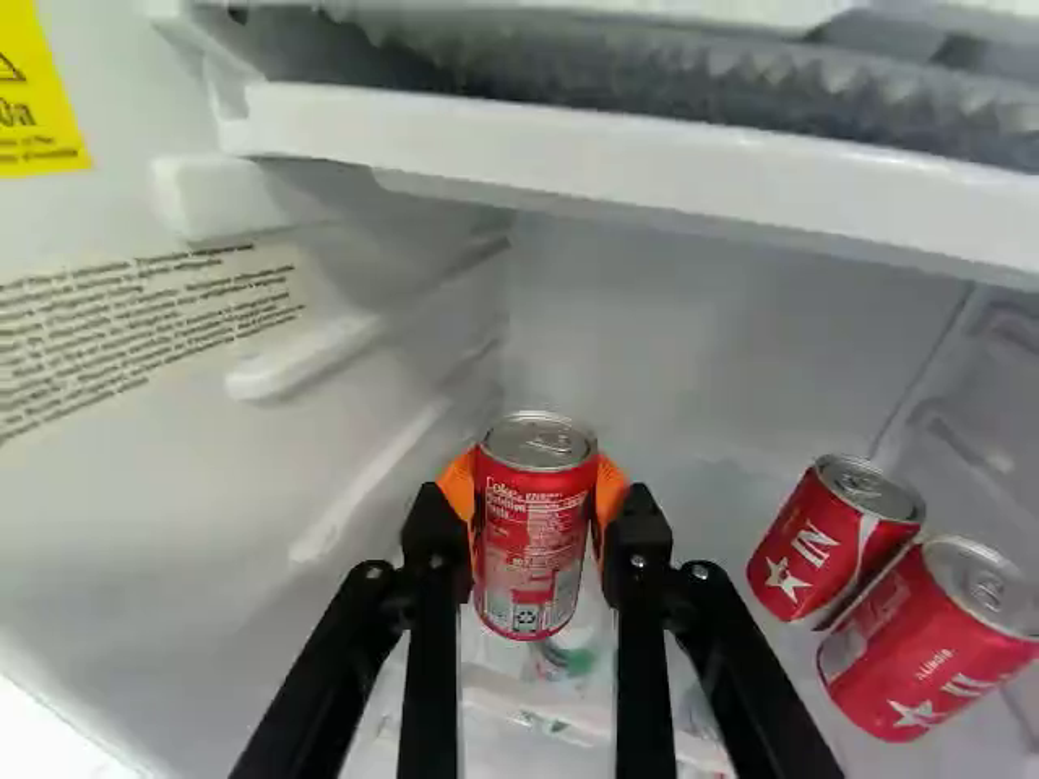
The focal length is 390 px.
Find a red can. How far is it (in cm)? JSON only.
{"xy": [533, 528], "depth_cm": 17.0}
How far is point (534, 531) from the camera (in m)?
0.171
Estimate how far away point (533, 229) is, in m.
0.353
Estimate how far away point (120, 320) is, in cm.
8.9
